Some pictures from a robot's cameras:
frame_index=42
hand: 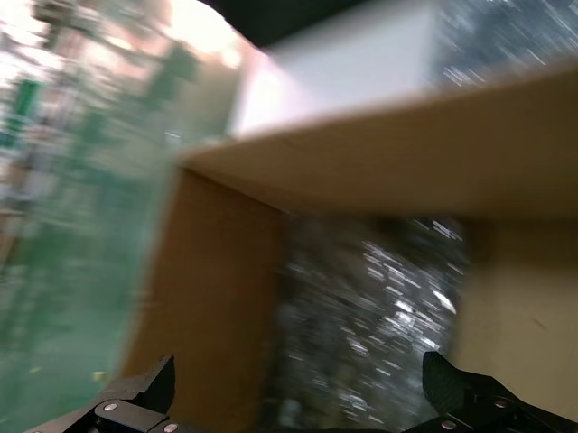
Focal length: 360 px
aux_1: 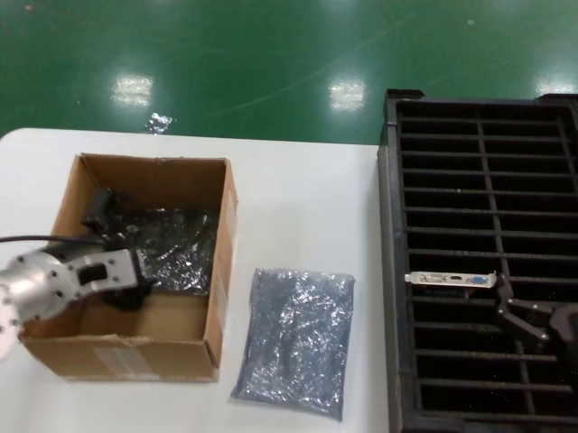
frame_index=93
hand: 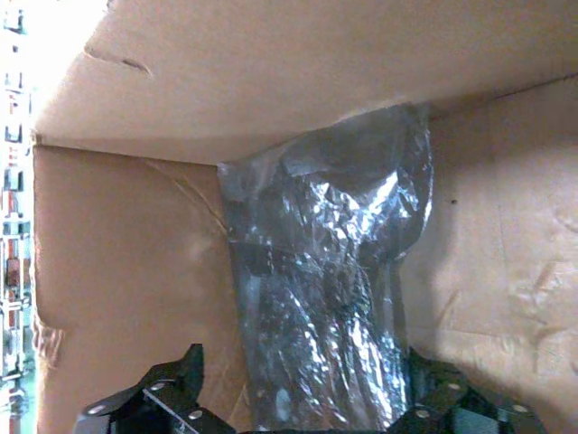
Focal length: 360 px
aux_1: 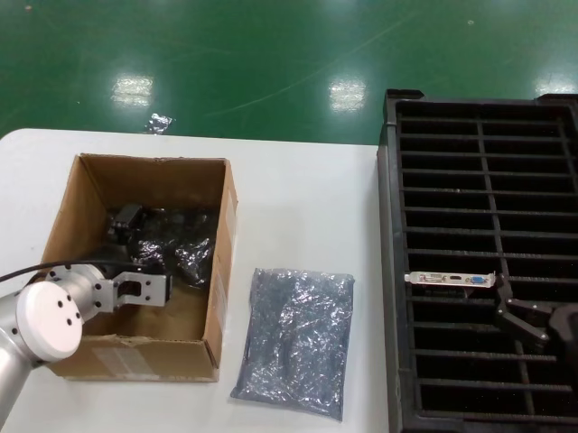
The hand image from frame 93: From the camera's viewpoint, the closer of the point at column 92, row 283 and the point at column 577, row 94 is the point at column 577, row 94.
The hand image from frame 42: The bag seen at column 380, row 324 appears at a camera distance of 11.2 inches.
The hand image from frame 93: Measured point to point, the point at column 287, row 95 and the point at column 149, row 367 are 7.3 inches apart.
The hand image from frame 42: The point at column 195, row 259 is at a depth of 11.0 inches.
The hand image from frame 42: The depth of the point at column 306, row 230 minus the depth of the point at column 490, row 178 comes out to 6.8 inches.
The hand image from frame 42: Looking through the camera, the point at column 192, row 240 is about 10.9 inches away.
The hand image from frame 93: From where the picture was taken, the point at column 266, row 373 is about 9.8 inches away.
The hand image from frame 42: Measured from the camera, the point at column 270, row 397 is 13.0 inches away.
